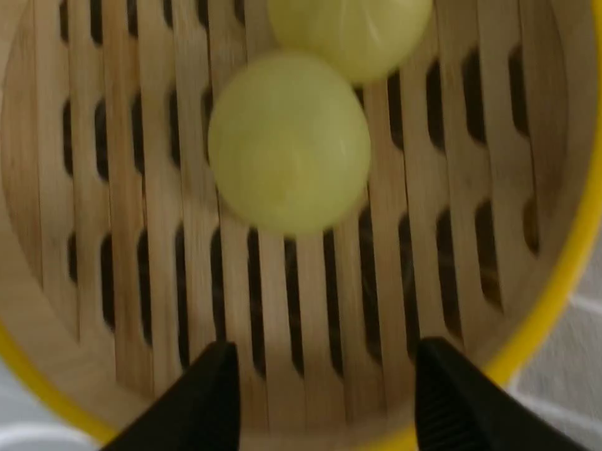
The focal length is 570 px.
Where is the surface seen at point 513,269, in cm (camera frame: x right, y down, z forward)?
(7.2, 1.5, 19.4)

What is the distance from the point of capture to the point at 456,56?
209mm

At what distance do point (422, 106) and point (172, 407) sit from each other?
0.15 meters

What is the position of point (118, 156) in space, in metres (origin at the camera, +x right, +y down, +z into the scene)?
(-0.073, -0.028, 0.230)

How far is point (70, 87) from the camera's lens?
0.24 meters

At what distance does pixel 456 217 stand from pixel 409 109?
43 mm

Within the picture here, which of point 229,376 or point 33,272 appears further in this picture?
point 33,272

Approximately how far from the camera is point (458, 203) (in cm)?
20.3

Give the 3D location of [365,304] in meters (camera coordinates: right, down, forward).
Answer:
(0.024, 0.029, 0.211)

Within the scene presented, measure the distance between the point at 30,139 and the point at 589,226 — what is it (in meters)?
0.21

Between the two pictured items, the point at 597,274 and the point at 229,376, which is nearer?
the point at 229,376

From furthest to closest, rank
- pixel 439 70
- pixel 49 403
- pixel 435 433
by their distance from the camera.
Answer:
pixel 439 70 → pixel 49 403 → pixel 435 433

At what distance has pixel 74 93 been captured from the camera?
23.5 centimetres

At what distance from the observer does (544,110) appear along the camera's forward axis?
7.73 inches

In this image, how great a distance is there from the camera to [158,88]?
23.0 centimetres

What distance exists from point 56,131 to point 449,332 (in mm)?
173

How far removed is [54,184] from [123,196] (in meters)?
0.03

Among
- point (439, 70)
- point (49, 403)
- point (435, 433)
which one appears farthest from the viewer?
point (439, 70)

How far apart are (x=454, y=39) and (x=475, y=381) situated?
5.98 inches

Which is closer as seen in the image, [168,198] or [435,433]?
[435,433]

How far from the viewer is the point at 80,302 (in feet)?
0.73

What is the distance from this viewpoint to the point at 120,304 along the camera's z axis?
22.2cm

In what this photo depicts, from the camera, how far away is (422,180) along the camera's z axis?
20.7cm
